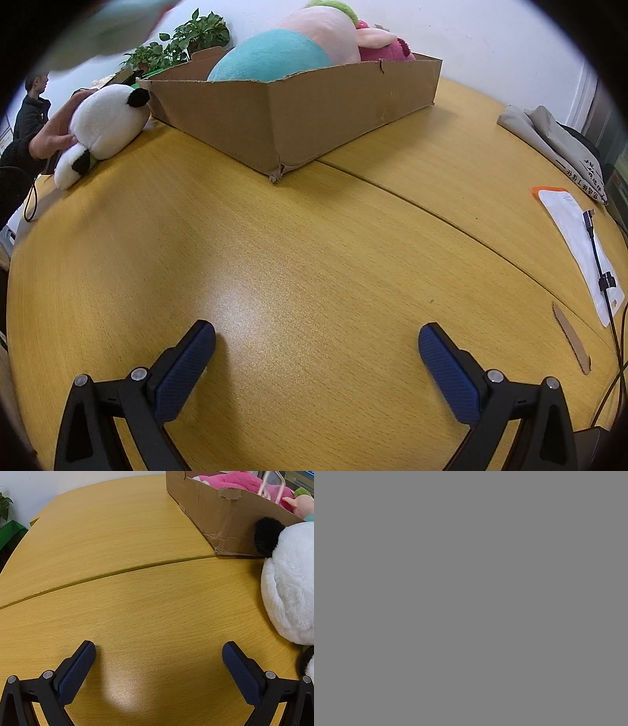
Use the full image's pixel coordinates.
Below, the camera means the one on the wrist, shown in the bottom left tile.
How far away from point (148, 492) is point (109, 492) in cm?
15.5

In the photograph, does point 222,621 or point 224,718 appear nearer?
point 224,718

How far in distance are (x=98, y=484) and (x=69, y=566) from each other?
2.274 ft

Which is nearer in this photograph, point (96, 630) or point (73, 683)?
point (73, 683)

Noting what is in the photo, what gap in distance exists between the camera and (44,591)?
5.84 inches

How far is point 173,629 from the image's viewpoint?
12.3 cm

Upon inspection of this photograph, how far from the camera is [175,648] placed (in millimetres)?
113

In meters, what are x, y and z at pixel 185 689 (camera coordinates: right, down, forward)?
(0.020, 0.065, 0.094)

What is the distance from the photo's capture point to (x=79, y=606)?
13.7 centimetres

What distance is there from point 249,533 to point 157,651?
6.59 inches

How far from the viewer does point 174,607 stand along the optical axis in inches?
5.35

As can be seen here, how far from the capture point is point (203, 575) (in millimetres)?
160

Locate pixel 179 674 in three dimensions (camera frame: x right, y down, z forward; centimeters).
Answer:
(1.7, 5.6, 10.1)

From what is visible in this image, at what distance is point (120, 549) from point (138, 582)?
66 millimetres

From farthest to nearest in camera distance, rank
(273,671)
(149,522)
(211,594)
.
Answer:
(149,522), (211,594), (273,671)

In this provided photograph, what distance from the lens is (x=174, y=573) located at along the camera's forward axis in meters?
0.160

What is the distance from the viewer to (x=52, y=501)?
0.472 m
